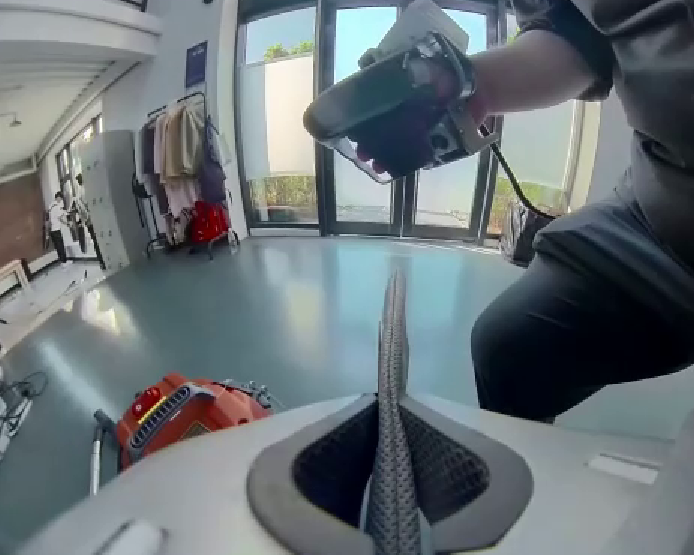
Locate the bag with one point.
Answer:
(391,357)

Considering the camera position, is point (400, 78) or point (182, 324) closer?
point (400, 78)

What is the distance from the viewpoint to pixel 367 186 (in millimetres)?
2126

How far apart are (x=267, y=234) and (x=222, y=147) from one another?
100.2 cm

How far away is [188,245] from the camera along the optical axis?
7.047ft

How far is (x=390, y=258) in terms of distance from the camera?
181.7 cm

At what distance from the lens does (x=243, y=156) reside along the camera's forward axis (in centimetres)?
224.2

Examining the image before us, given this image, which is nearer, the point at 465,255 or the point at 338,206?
the point at 465,255

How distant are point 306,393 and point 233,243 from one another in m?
1.849

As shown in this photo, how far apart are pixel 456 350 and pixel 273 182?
2347 mm

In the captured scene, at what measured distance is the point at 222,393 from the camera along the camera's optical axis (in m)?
0.288

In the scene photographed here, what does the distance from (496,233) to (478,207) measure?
35.1 centimetres

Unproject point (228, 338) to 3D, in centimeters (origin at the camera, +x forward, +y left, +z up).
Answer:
(107.9, 60.1, -29.9)

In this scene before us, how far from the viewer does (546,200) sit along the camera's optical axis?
1719 millimetres

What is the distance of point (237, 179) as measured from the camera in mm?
2272

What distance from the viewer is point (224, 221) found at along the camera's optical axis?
2.100 m

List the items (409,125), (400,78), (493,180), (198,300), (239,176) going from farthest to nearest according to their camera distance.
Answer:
(239,176), (493,180), (198,300), (409,125), (400,78)

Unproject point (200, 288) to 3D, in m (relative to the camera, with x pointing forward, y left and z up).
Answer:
(1.518, 1.054, -0.074)
